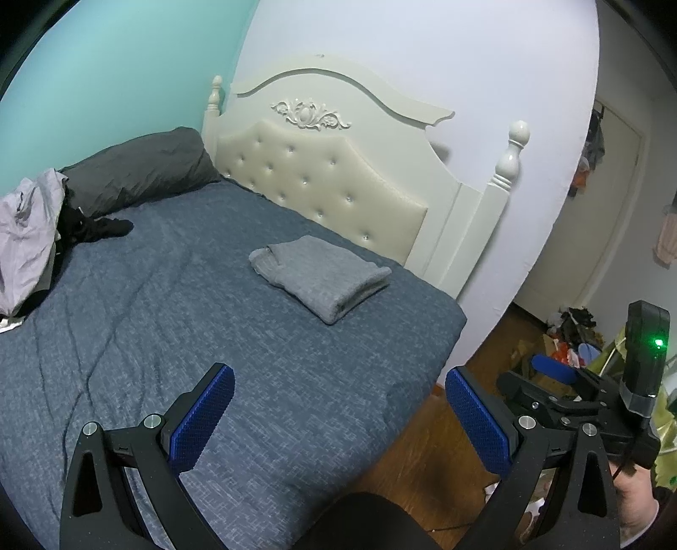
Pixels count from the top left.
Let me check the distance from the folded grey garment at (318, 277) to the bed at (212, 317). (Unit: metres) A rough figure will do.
0.25
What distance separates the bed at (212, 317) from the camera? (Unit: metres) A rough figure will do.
0.49
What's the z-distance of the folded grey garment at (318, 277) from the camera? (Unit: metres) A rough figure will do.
0.58
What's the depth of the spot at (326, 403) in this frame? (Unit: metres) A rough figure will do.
0.39
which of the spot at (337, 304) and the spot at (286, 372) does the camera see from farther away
spot at (337, 304)
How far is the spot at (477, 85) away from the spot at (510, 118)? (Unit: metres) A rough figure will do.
0.14
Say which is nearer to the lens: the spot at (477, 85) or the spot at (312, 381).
spot at (312, 381)
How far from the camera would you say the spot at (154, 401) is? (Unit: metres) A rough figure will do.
0.32
